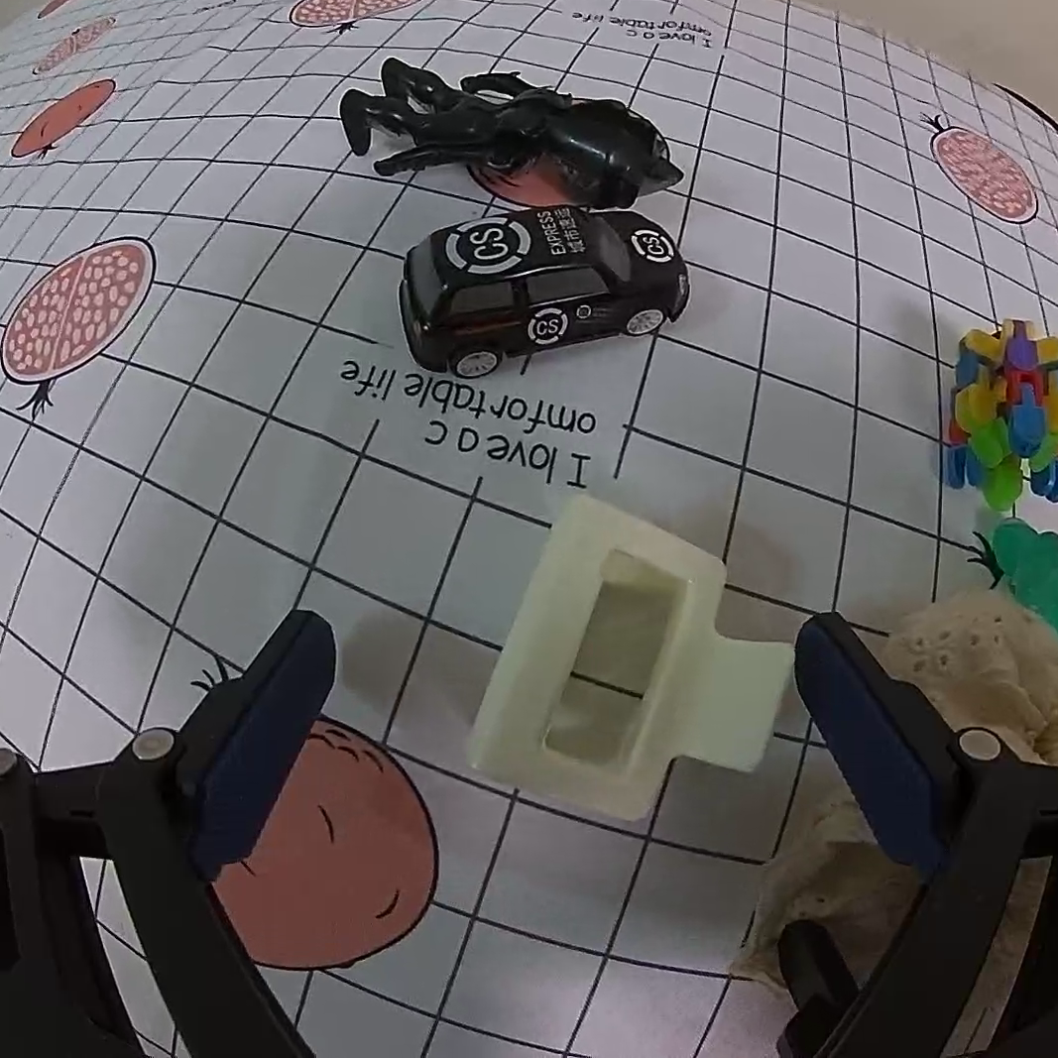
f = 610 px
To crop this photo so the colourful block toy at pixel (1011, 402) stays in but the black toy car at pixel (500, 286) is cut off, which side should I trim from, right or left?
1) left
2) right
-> 1
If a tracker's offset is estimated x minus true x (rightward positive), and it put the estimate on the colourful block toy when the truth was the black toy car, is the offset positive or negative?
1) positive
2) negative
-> 1
